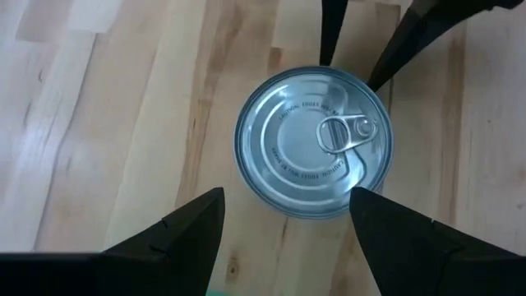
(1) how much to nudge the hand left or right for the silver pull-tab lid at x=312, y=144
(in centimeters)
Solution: right 1.5 centimeters
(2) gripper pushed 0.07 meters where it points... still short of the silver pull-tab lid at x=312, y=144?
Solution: nope
